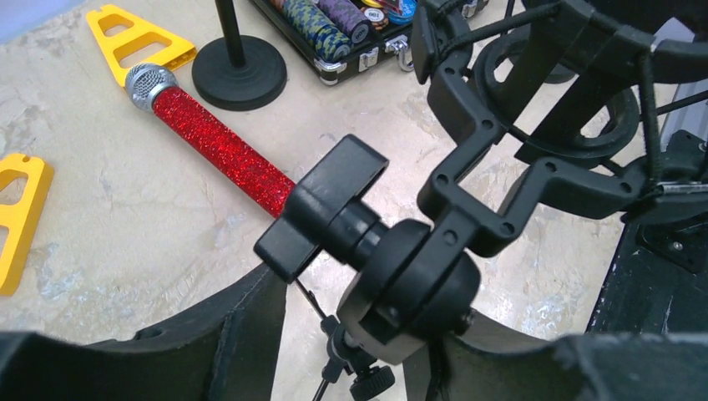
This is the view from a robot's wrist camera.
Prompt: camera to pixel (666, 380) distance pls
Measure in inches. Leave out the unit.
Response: 1.2

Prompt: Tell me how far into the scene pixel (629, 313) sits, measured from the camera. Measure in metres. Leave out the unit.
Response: 0.362

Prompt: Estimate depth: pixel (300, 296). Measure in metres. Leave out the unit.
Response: 0.334

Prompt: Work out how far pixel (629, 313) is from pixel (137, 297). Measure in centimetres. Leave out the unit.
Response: 47.5

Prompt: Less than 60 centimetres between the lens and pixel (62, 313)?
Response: yes

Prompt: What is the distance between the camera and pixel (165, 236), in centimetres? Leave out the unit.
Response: 34.1

